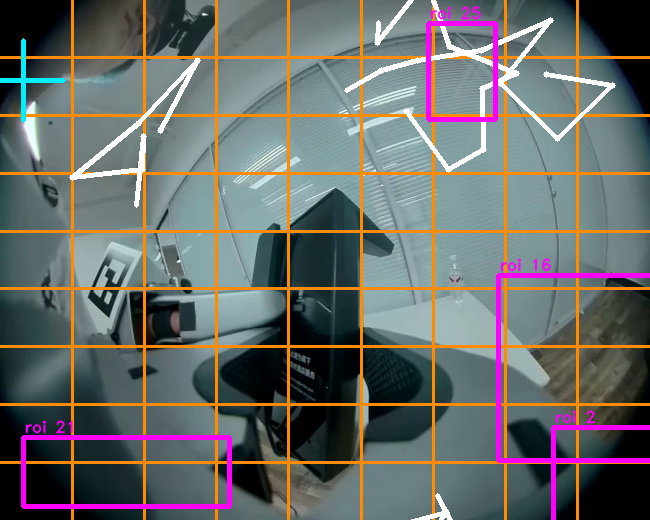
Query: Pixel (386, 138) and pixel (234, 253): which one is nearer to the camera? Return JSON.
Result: {"answer": "pixel (386, 138)"}
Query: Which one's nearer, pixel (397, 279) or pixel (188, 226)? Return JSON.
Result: {"answer": "pixel (397, 279)"}
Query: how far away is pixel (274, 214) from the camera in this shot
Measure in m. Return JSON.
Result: {"answer_m": 0.925}
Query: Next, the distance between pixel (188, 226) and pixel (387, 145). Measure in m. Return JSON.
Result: {"answer_m": 1.881}
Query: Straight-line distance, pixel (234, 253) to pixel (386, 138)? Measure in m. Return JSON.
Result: {"answer_m": 1.259}
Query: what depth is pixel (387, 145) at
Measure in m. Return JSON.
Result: {"answer_m": 0.646}
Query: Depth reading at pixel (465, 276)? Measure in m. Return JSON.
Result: {"answer_m": 0.647}
